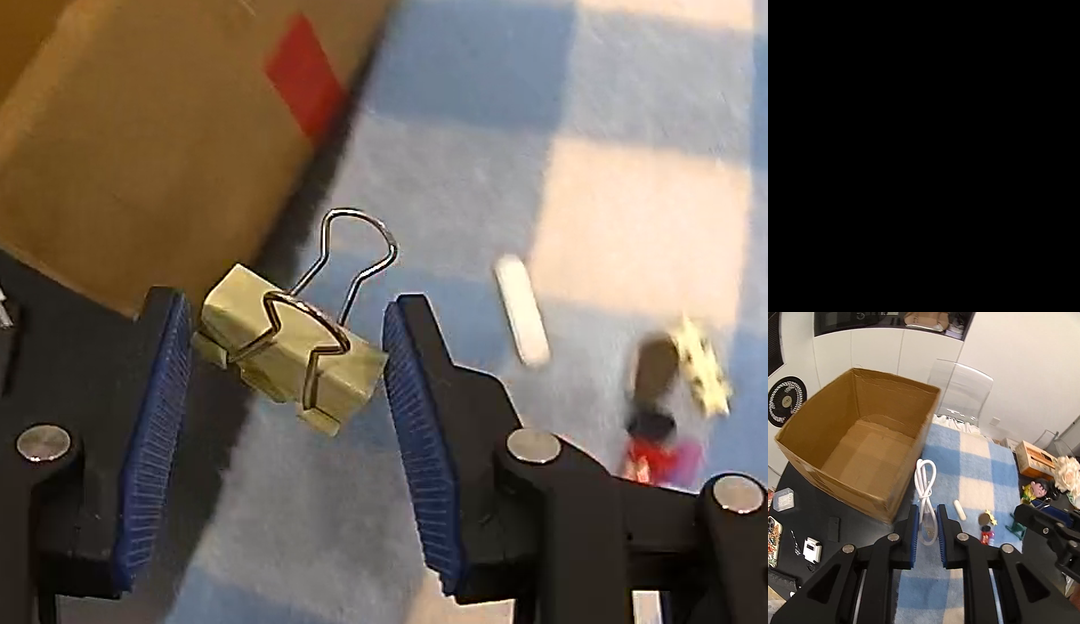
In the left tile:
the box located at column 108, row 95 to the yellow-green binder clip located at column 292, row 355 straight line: 0.179m.
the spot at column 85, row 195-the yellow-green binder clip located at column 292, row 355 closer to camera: The yellow-green binder clip located at column 292, row 355.
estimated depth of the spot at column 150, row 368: 0.092m.
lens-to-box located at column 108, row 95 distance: 0.250m.
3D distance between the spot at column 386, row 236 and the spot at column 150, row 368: 0.333m.
